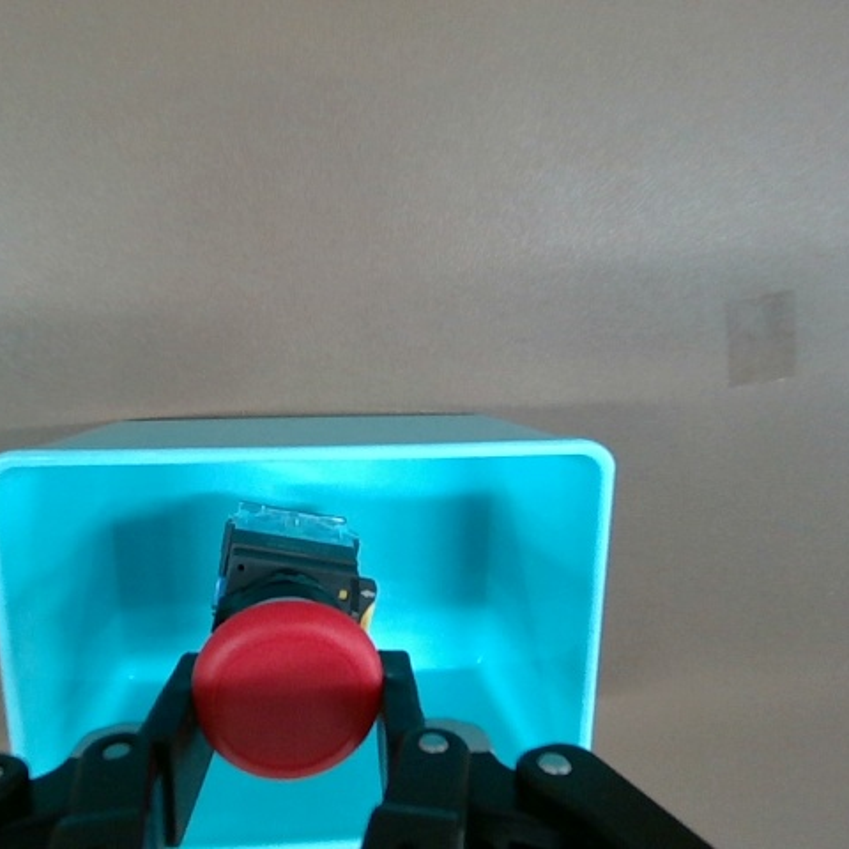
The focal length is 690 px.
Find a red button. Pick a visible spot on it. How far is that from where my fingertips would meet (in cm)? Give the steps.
Where the fingertips would meet: pixel (295, 691), depth ≈ 16.4 cm
Red button: pixel (287, 685), depth ≈ 13.1 cm
Ahead = object depth − fingertip depth = 13.1 − 16.4 = -3.3 cm
Right of the fingertips ≈ 0.1 cm
Down from the fingertips ≈ -1.4 cm
Straight-line distance = √(ahead² + right² + down²) = √((-3.3)² + 0.1² + (-1.4)²) = 3.6 cm
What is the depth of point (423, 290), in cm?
21.6
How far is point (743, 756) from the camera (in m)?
0.26
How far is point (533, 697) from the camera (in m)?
0.20
